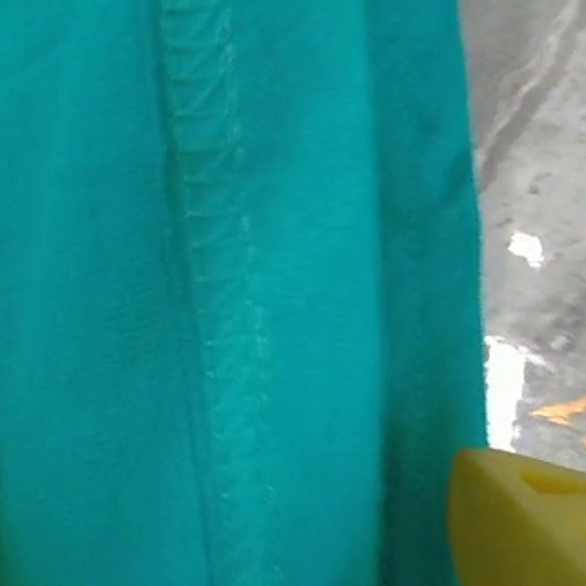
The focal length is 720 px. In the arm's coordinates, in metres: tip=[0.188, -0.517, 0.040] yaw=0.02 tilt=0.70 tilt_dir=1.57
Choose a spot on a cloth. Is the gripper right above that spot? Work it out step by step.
Cloth: pixel (41, 121)
Spot straight below the gripper: (211, 485)
Error right in the picture ≈ -0.027 m
Error up in the picture ≈ 0.056 m
Picture right, in the arm's axes = (cos(yaw), sin(yaw)) = (cos(0.02), sin(0.02)) = (1.000, 0.020)
Picture up, in the arm's axes = (-sin(yaw), cos(yaw)) = (-0.020, 1.000)
Move = error right × picture right + error up × picture up = -0.027 × (1.000, 0.020) + 0.056 × (-0.020, 1.000) = (-0.028, 0.055) m
Target = tip + move = (0.188, -0.517) + (-0.028, 0.055) = (0.160, -0.462) m
Distance to move = √((-0.028)² + 0.055²) = 0.062 m
Lined up (within 0.02 m)? 0.062 ≥ 0.02, so no
